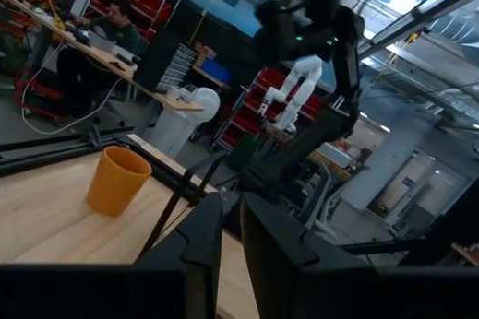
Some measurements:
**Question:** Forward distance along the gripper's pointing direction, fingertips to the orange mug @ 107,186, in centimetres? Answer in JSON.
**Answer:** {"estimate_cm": 34.8}

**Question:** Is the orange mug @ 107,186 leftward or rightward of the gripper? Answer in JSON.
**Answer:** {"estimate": "left"}

